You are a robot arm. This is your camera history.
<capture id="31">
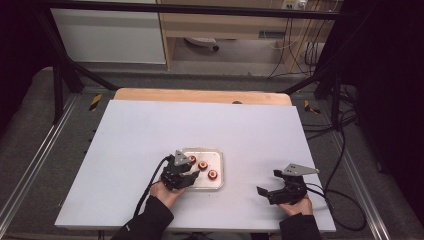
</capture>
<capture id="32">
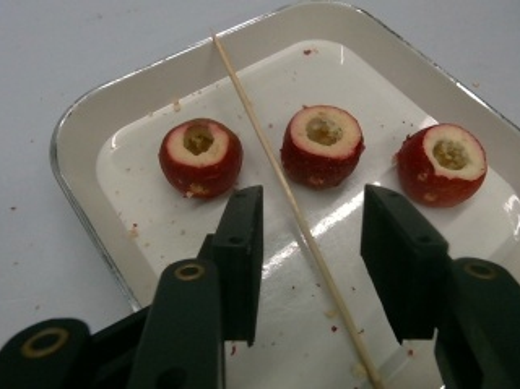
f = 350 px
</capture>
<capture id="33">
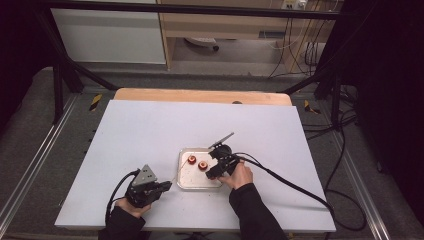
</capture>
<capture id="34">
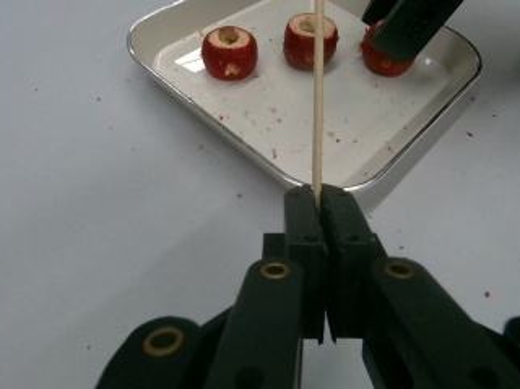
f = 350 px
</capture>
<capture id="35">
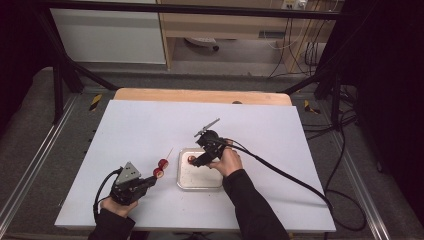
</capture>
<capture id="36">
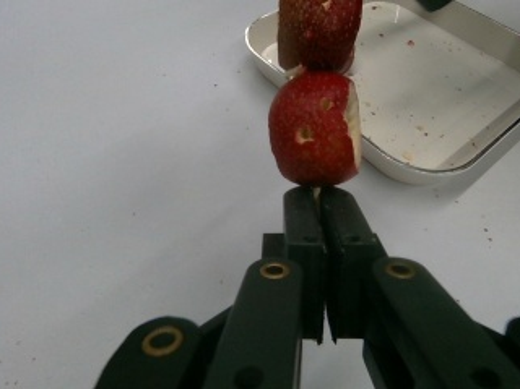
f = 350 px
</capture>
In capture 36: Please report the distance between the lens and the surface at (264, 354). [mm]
Around 50 millimetres.
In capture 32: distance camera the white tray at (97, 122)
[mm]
Its depth is about 139 millimetres.
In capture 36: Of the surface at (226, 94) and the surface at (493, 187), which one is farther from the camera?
It would be the surface at (226, 94).
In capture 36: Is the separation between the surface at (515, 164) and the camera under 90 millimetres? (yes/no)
No
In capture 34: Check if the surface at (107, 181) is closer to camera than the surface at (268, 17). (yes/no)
Yes
